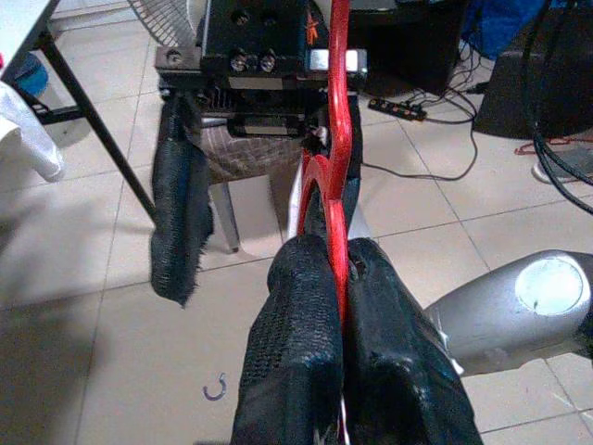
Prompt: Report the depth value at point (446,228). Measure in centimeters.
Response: It's 110.2 cm away.

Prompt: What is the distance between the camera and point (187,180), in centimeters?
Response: It's about 14.5 cm away.

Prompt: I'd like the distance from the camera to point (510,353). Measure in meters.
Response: Close to 0.321 m.

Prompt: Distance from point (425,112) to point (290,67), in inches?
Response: Estimated: 55.8 in.

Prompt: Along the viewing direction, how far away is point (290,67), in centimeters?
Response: The depth is 12.7 cm.

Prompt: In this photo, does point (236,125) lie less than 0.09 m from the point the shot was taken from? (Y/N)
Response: N

